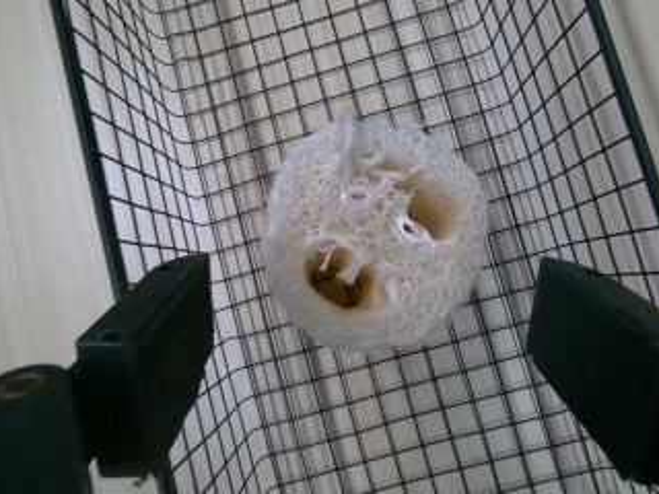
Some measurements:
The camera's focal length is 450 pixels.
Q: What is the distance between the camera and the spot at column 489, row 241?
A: That's 19.4 centimeters.
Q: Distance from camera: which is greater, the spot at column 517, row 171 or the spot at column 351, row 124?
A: The spot at column 517, row 171 is further away.
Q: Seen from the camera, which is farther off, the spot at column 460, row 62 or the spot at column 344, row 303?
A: The spot at column 460, row 62, by depth.
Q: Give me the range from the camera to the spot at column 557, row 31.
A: The spot at column 557, row 31 sits about 19.8 centimeters away.
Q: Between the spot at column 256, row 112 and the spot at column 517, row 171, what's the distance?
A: Roughly 12.0 centimeters.
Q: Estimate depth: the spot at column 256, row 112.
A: Looks like 20.5 centimeters.
